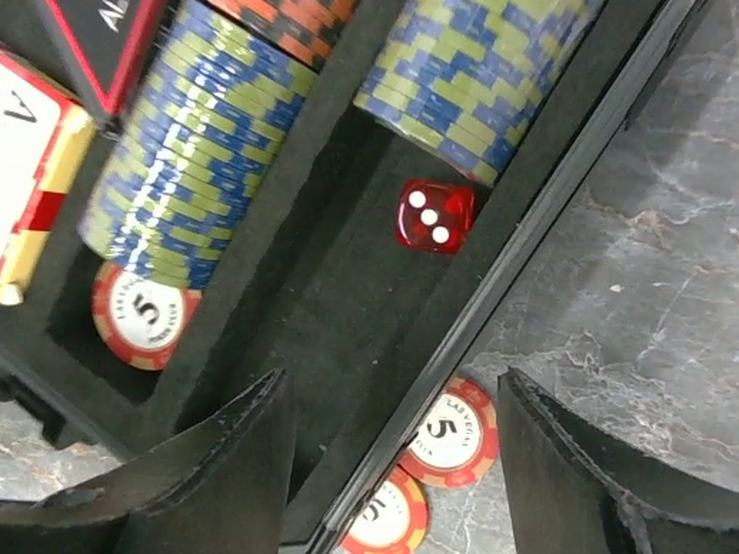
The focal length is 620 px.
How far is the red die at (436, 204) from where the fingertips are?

1.8 in, roughly.

